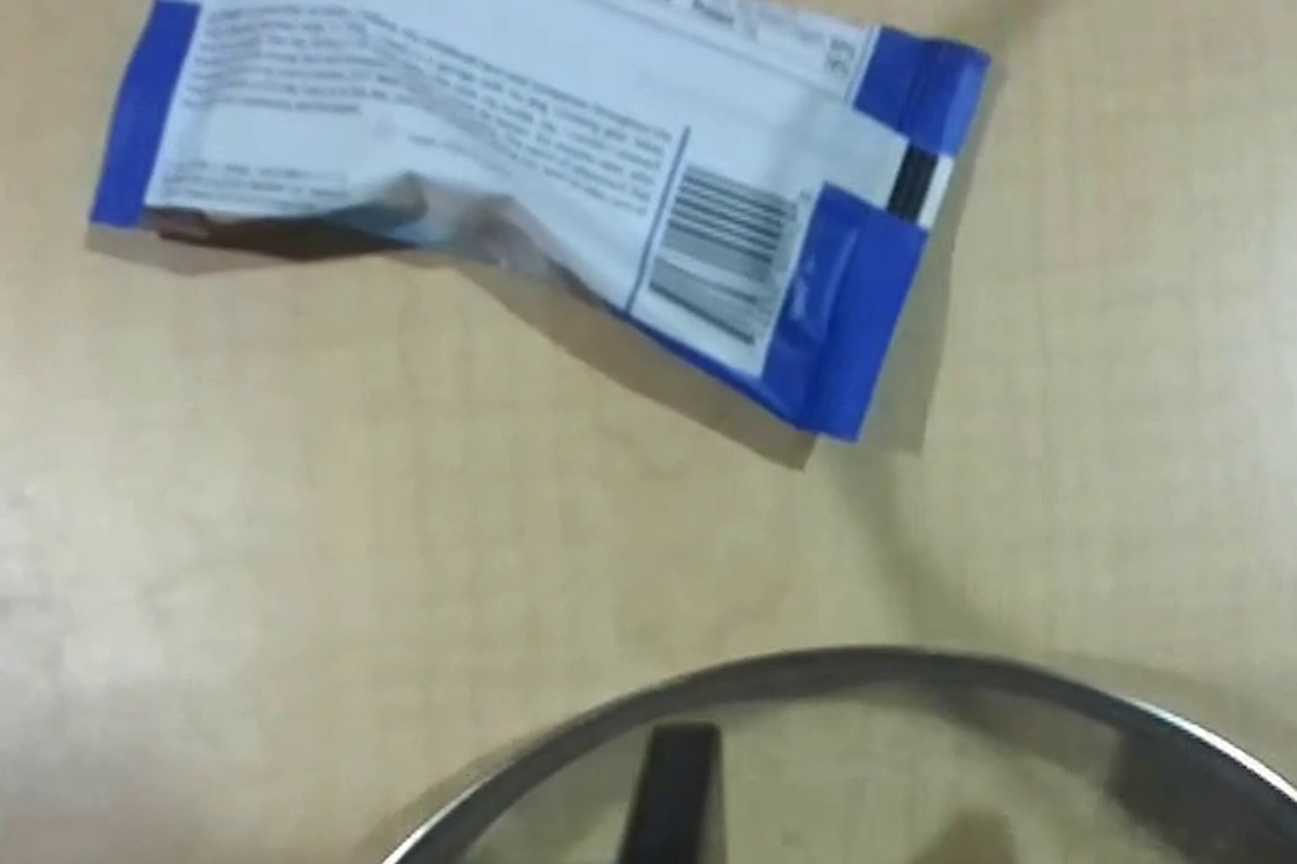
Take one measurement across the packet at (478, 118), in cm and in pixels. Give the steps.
Physical size ≈ 13.7 cm
Edges: (147, 22), (923, 248)
Size in pixels = √((923 - 147)² + (248 - 22)²) = 808 px
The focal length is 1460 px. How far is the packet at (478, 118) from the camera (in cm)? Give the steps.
Depth = focal length · physical size / size in pixels = 1460 · 13.7 / 808 = 24.8 cm
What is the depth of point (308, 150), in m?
0.233
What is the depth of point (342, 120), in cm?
23.2
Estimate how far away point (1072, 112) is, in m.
0.257
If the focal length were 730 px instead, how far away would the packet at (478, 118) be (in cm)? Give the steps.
Depth = focal length · physical size / size in pixels = 730 · 13.7 / 808 = 12.4 cm
